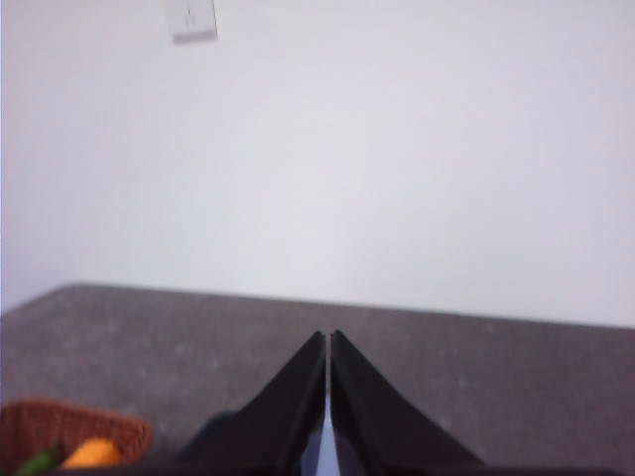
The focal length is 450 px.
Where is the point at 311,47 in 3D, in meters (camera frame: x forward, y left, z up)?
(0.709, 0.024, 0.299)

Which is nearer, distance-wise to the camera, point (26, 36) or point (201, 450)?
point (201, 450)

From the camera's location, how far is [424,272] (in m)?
0.762

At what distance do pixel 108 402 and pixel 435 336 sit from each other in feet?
1.527

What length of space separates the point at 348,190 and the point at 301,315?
0.233 meters

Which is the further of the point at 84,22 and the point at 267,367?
the point at 84,22

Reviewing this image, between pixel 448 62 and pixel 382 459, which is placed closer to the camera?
pixel 382 459

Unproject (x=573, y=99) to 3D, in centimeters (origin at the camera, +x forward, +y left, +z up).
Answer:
(62.4, -34.3, 19.0)

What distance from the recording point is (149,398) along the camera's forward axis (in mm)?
586

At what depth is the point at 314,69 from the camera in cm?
71.8

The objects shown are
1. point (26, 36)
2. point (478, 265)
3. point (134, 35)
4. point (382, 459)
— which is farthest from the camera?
point (26, 36)

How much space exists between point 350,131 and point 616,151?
0.381 meters

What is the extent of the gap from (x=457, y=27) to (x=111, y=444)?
67.0cm

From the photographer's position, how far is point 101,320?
0.809 meters

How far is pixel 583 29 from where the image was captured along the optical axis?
598mm

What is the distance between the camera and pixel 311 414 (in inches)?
3.30

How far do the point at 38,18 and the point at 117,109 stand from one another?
22.7cm

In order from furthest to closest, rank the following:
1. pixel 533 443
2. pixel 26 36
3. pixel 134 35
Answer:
pixel 26 36, pixel 134 35, pixel 533 443

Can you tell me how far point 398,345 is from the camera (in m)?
0.674

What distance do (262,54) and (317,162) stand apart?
0.639ft

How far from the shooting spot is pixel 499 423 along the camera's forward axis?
19.87 inches

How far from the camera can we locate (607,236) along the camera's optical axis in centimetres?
66.1

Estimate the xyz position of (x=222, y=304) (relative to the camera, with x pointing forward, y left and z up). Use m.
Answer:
(0.847, 0.195, -0.129)
